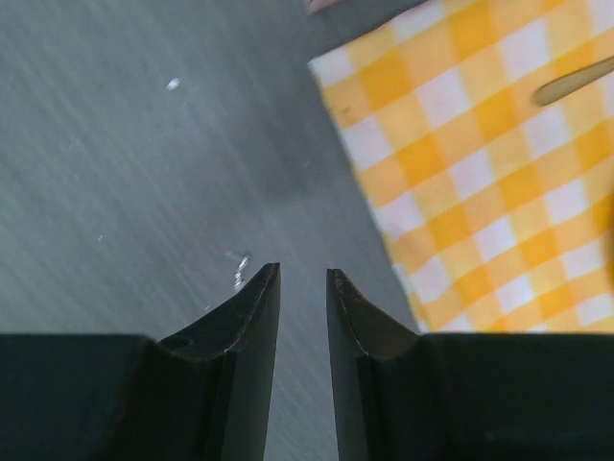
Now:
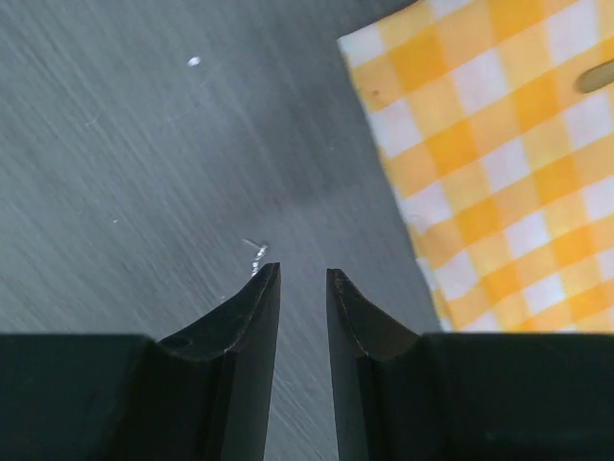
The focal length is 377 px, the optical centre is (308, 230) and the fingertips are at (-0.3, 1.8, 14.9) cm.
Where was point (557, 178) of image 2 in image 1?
[521, 185]
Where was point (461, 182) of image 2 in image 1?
[431, 192]
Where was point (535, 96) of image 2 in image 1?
[496, 110]
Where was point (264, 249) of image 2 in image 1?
[246, 259]
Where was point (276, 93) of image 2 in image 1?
[253, 113]
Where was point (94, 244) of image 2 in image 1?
[80, 260]
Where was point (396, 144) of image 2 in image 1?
[368, 157]
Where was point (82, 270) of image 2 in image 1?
[69, 286]
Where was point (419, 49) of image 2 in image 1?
[385, 69]
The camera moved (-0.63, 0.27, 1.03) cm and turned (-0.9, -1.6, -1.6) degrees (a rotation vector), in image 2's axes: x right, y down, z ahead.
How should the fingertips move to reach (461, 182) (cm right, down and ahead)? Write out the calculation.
Match in image 1: (431, 192)
Lens distortion: small
Without the rotation = (431, 192) rotated by (0.9, 1.6, 1.6) degrees = (444, 189)
Parallax in x = 444 − 461 = -17 px
Pixels from centre = 444 − 308 = 136 px
Depth = (focal length × move right − pixels from centre × move ahead) ÷ parallax = (377 × (-0.63) − 136 × 1.03) ÷ (-17) = (-237.51 − 140.08) ÷ (-17) = -377.59 ÷ (-17) = 22.2 cm
Right of the camera = (x − centre x) × depth ÷ focal length = (461 − 308) × 22.2 ÷ 377 = 9.0 cm
Down from the camera = (y − centre y) × depth ÷ focal length = (182 − 230) × 22.2 ÷ 377 = -2.8 cm
Offset = (right, down, depth) − fingertips = (9.0, -2.8, 22.2) − (-0.3, 1.8, 14.9) = (9.3, -4.6, 7.3) cm
Would the fingertips close on that exact spot? no
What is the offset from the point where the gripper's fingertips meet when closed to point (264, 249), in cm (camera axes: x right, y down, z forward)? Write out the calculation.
Match in image 1: (246, 259)
Lens distortion: small
Without the rotation = (246, 259) rotated by (0.9, 1.6, 1.6) degrees = (256, 251)
Parallax in x = 256 − 264 = -8 px, too small to triangulate
Depth ≈ 22.4 cm
Right of the camera = (x − centre x) × depth ÷ focal length = (264 − 308) × 22.4 ÷ 377 = -2.6 cm
Down from the camera = (y − centre y) × depth ÷ focal length = (249 − 230) × 22.4 ÷ 377 = 1.1 cm
Offset = (right, down, depth) − fingertips = (-2.6, 1.1, 22.4) − (-0.3, 1.8, 14.9) = (-2.3, -0.7, 7.5) cm
Would the fingertips close on that exact spot? no
